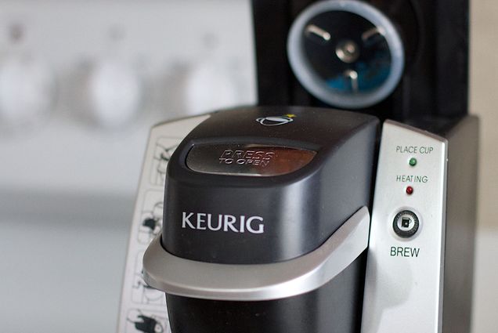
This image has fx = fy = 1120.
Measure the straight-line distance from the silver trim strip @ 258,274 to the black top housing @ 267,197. Taking depth into account, the silver trim strip @ 258,274 and the black top housing @ 267,197 are 4.5 centimeters apart.
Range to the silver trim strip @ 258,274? From the viewpoint of this photo, the silver trim strip @ 258,274 is 66.0 centimeters away.
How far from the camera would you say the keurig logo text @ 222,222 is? The camera sees the keurig logo text @ 222,222 at a depth of 67.0 centimeters.
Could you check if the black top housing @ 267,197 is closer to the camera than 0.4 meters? nope
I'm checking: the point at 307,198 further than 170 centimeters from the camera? nope
